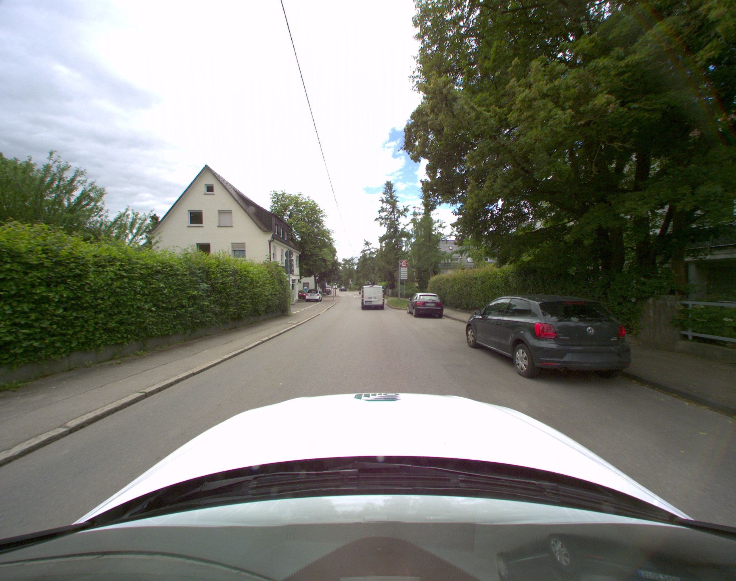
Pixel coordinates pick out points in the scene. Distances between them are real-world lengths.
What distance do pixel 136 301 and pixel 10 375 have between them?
2.29 m

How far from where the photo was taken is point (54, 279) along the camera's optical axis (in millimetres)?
4741

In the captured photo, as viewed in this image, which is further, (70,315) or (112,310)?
(112,310)

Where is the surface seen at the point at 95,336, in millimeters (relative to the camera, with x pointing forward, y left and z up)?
(5482, 5523, -937)

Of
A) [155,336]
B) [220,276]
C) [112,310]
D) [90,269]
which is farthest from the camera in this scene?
[220,276]

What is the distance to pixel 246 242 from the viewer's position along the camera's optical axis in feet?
75.3

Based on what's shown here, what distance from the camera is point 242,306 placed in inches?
442

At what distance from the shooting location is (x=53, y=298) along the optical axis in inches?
184

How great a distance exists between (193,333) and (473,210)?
342 inches

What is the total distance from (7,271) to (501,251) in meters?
10.8

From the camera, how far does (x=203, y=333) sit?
8978 mm

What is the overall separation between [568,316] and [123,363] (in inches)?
334

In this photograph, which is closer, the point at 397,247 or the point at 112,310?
the point at 112,310

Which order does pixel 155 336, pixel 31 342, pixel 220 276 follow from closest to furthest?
pixel 31 342 < pixel 155 336 < pixel 220 276

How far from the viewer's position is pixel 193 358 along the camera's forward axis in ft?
20.8

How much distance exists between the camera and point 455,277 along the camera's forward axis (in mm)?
19470

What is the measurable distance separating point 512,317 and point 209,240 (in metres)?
24.8

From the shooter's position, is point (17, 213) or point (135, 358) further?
point (17, 213)

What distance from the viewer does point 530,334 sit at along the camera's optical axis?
472 centimetres

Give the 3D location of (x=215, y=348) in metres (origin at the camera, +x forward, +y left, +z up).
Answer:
(7.41, 4.23, -1.58)

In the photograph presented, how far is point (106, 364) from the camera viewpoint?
549cm

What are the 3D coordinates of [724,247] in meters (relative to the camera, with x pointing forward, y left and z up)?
(9.93, -12.68, 1.48)

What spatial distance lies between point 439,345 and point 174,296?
24.2 ft
